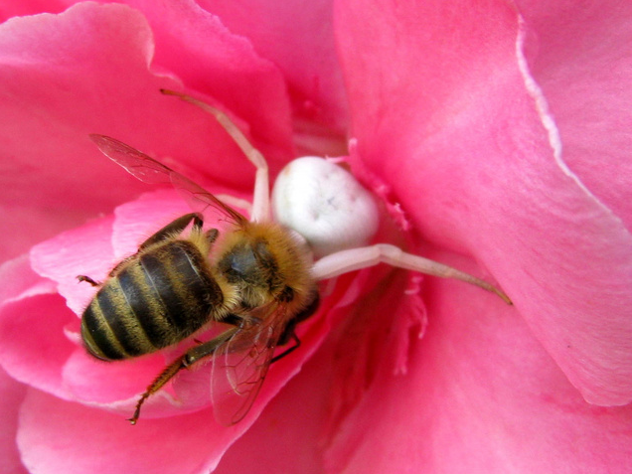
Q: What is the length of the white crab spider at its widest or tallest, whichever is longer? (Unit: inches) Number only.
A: 0.8
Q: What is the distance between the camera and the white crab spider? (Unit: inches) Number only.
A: 3.3
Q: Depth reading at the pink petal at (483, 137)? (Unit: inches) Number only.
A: 2.9
